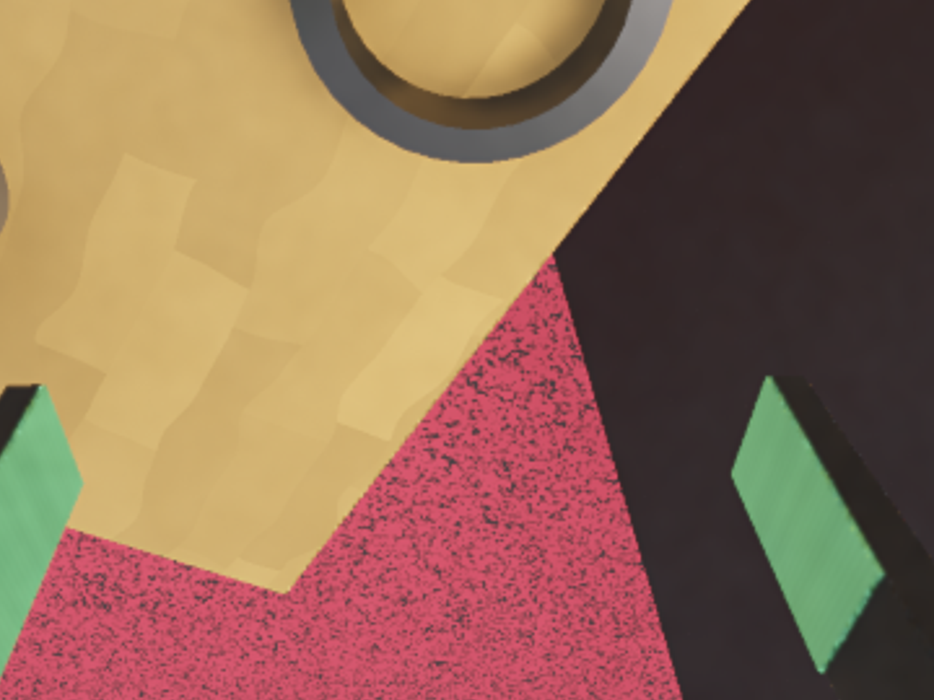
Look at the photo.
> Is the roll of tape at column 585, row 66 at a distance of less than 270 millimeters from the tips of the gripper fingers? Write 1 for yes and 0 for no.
1
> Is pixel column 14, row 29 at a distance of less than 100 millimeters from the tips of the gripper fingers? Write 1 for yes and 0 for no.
0
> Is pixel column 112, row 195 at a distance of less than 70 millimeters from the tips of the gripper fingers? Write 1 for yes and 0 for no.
0
